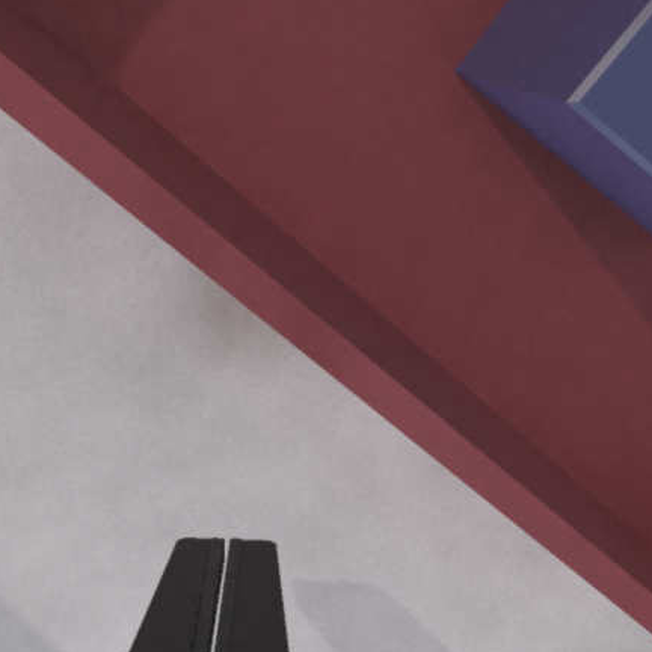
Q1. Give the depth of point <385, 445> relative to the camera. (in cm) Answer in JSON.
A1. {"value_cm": 14.1}

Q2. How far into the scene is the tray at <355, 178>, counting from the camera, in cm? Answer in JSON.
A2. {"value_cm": 11.7}

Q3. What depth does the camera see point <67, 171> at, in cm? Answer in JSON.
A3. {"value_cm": 11.6}

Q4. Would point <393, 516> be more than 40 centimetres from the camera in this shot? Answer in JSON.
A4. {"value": false}

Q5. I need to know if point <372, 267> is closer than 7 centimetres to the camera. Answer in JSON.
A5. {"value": false}

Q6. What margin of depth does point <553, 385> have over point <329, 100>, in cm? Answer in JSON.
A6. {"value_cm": 2.2}

